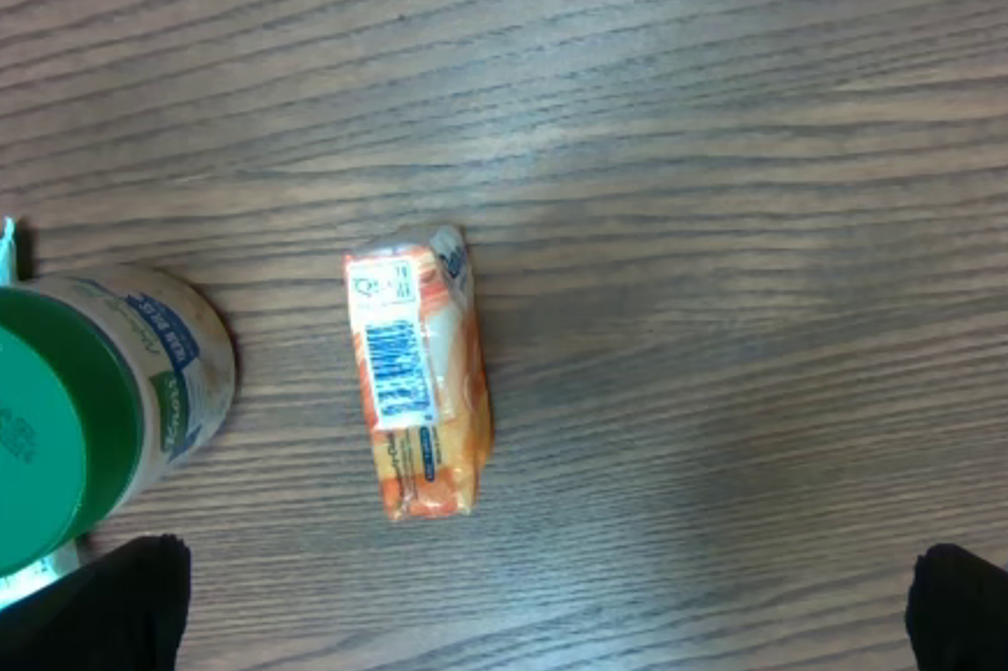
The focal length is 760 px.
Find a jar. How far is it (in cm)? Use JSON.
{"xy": [19, 398], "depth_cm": 16.6}
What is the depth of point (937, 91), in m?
0.233
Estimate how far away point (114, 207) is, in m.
0.241
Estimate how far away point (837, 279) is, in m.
0.242
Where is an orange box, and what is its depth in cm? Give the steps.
Pixel: (412, 309)
Edge pixels: (402, 234), (441, 517)
Size in pixels = sqrt((441 - 402)**2 + (517 - 234)**2) = 286 px
True size ~ 7.5 cm
Distance = focal length * true size / size in pixels = 760 * 7.5 / 286 = 19.9 cm
